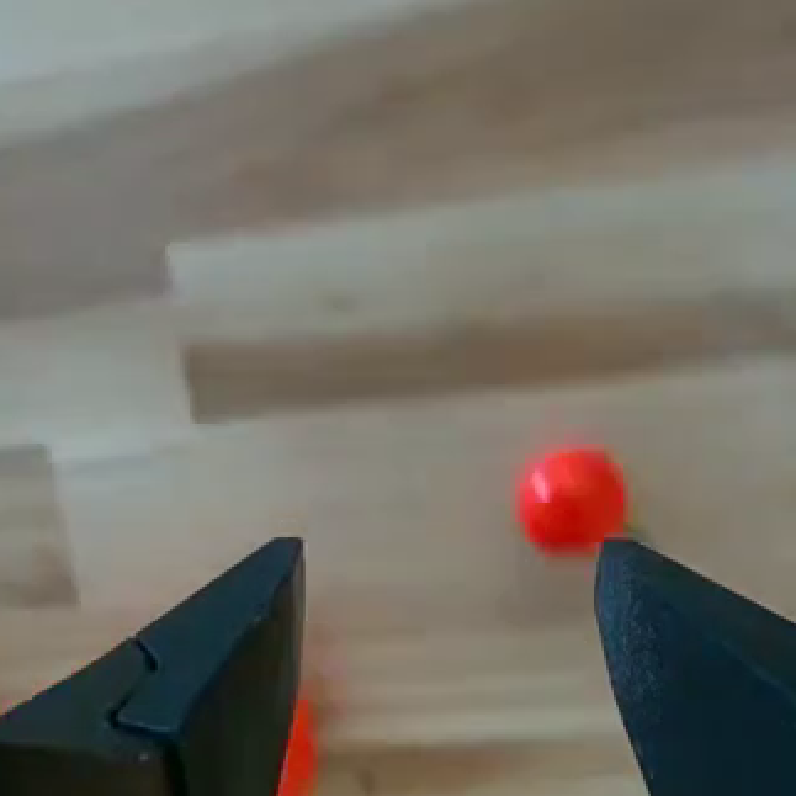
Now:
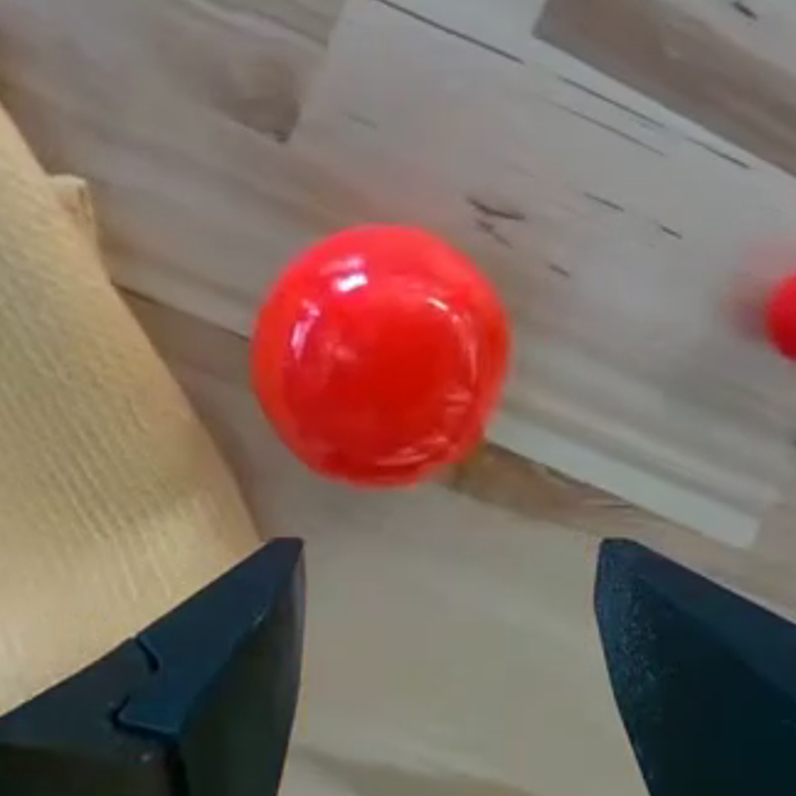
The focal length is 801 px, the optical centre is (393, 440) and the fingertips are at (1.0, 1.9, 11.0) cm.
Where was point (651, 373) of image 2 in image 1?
[472, 622]
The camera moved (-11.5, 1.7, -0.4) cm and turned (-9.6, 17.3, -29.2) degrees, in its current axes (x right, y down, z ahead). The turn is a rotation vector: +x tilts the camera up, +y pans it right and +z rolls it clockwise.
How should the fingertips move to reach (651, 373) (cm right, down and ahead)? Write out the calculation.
Match in image 1: (472, 622)
Lens distortion: small
Without the rotation = (472, 622) rotated by (9.6, -17.3, 29.2) degrees = (172, 447)
Disparity in x = 172 - 651 = -479 px
Pixels from centre = 172 - 393 = -221 px
Depth = (focal length * move right - pixels from centre * move ahead) / disparity = (801 * (-11.5) - (-221) * (-0.4)) / (-479) = (-9211.5 - 88.4) / (-479) = -9299.9 / (-479) = 19.4 cm
Right of the camera = (x - centre x) * depth / focal length = (651 - 393) * 19.4 / 801 = 6.2 cm
Down from the camera = (y - centre y) * depth / focal length = (373 - 440) * 19.4 / 801 = -1.6 cm
Offset = (right, down, depth) - fingertips = (6.2, -1.6, 19.4) - (1.0, 1.9, 11.0) = (5.2, -3.5, 8.4) cm
Would the fingertips close on that exact spot? no
